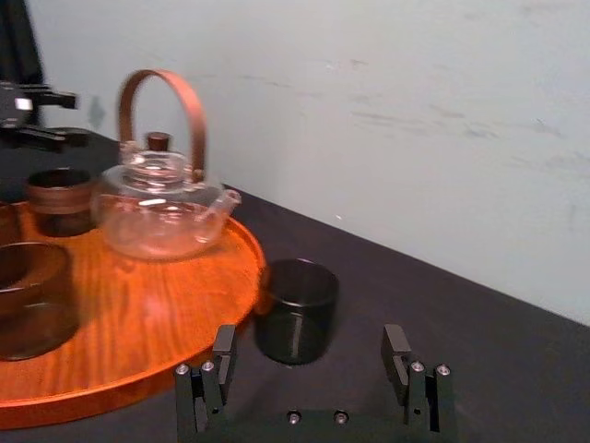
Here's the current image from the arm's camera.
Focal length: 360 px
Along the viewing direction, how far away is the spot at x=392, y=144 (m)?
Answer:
0.457 meters.
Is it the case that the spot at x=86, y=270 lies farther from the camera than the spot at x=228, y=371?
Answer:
Yep.
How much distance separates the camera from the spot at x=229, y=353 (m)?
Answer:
0.162 meters.
